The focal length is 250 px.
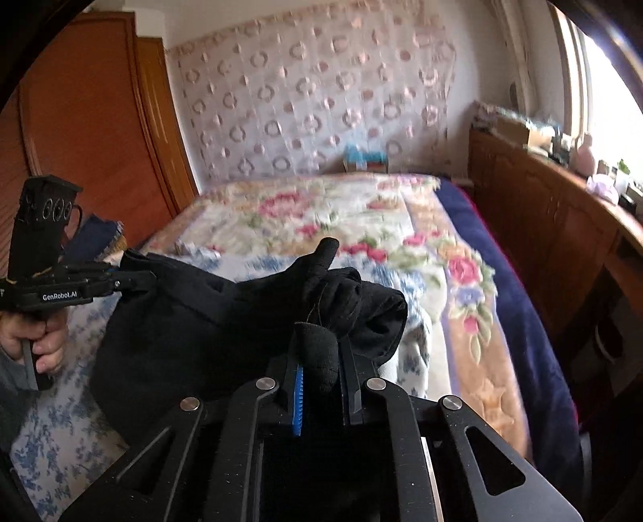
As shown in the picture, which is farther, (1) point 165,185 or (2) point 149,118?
(1) point 165,185

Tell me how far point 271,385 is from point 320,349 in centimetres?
2.8

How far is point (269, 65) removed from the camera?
1.35 m

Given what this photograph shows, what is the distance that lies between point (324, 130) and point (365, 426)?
6.556 feet

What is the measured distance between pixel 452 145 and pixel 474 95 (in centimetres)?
50.6

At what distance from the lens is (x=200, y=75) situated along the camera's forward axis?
1.36 m

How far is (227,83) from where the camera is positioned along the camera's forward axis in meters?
1.44

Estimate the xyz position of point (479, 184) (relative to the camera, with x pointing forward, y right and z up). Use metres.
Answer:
(1.518, 1.164, 0.667)

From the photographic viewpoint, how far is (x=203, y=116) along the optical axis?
1621 mm

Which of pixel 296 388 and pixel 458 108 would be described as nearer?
pixel 296 388

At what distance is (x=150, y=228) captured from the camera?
1.00 m

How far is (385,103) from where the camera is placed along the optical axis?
1.50 meters

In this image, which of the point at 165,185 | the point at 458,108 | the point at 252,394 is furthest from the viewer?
the point at 458,108

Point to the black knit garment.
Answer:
(193, 321)

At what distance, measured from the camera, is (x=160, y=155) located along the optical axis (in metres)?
1.01

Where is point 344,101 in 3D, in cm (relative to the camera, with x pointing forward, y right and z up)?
(153.6, 16.6, 126.9)

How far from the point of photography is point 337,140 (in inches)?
68.87

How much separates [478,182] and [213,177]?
2207mm
